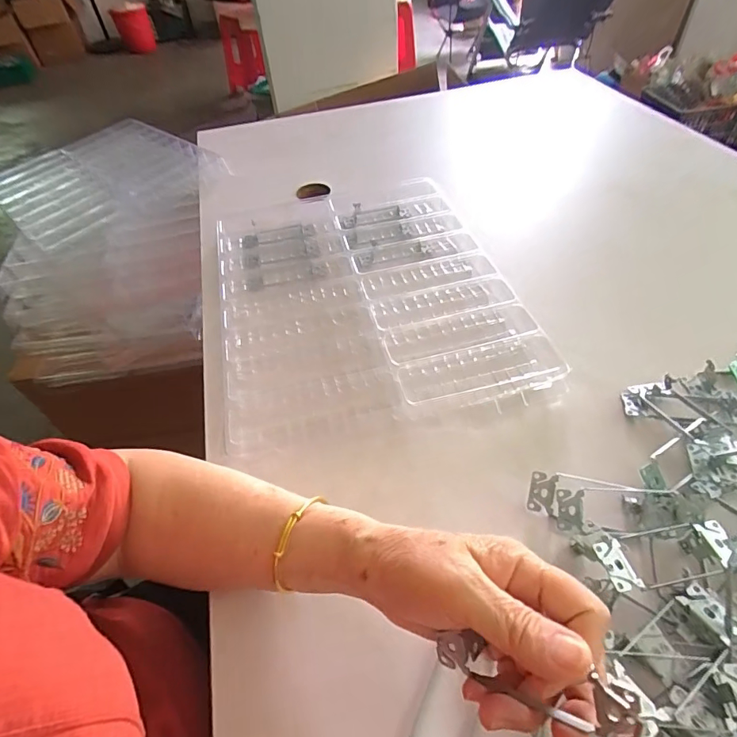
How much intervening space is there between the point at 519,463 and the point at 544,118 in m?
0.971

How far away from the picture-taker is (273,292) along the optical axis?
583mm

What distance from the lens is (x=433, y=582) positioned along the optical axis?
0.230 metres

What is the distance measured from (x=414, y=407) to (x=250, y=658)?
0.804 ft

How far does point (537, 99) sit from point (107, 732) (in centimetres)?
123.8

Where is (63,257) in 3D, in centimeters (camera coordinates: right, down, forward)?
(-50.5, -18.3, 73.7)

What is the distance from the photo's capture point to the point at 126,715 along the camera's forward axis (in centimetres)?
21.2

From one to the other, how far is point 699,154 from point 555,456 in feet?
1.870

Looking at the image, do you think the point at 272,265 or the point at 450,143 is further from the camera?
the point at 450,143

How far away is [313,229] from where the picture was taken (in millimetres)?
674

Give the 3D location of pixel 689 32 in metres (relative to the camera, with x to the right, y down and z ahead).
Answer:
(1.461, -1.530, 2.027)

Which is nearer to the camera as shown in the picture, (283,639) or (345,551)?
(345,551)

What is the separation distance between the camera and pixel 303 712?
0.981 ft

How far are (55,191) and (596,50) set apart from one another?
2.525m

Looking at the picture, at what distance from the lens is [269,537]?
0.976ft

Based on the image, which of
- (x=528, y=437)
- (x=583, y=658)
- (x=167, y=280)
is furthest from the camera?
(x=167, y=280)

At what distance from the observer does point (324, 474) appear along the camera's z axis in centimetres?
41.7

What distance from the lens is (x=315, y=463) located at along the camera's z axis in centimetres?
42.3

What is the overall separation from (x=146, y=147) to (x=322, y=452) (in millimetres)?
898

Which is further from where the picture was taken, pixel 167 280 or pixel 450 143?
pixel 450 143

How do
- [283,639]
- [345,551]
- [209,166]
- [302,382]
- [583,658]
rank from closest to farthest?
1. [583,658]
2. [345,551]
3. [283,639]
4. [302,382]
5. [209,166]

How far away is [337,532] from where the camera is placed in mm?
285

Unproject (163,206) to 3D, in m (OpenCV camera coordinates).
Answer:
(-0.365, -0.289, 0.795)
